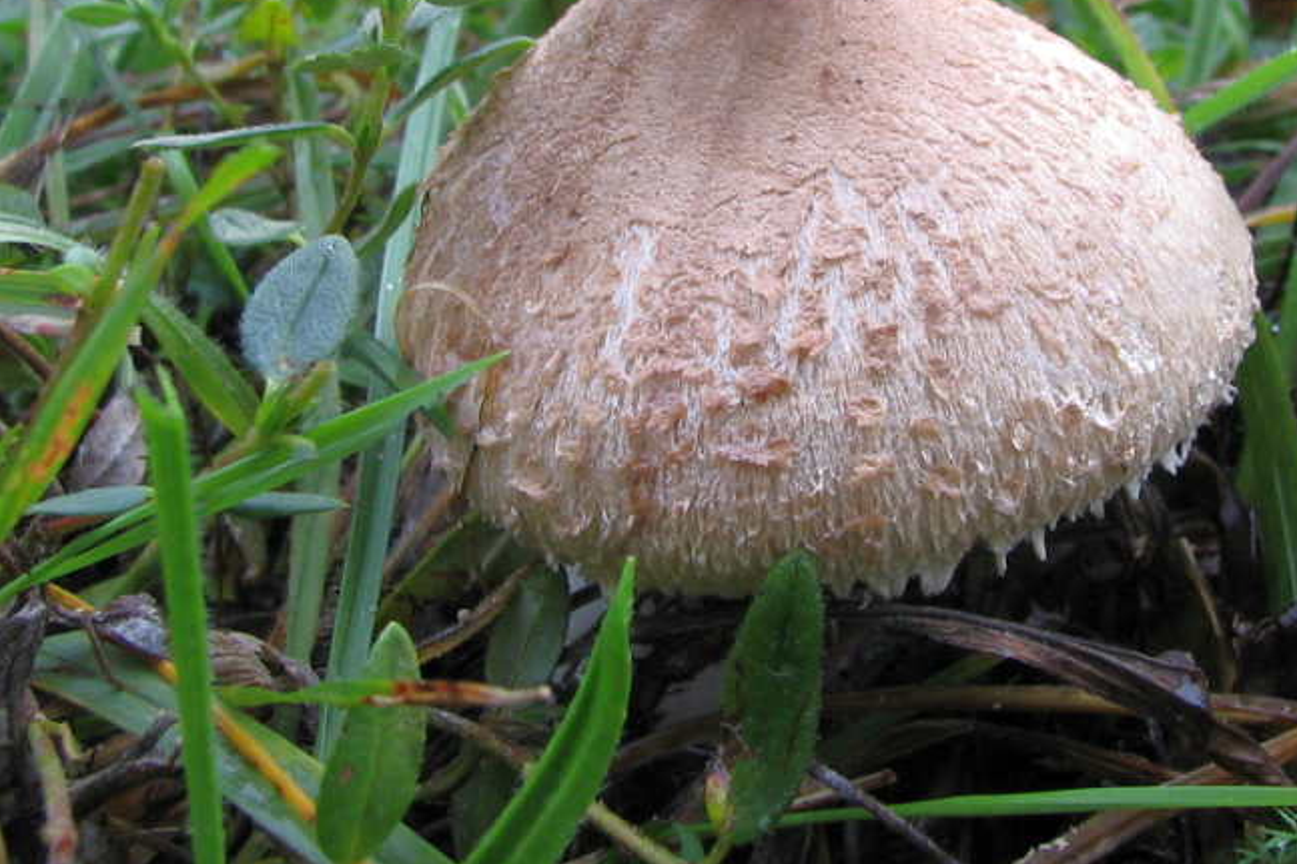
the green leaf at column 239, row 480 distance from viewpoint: 7 cm.
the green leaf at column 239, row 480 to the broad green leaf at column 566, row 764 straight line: 2 cm.
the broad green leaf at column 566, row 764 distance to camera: 7 cm.
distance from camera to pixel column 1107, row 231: 8 cm.
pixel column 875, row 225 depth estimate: 8 cm.
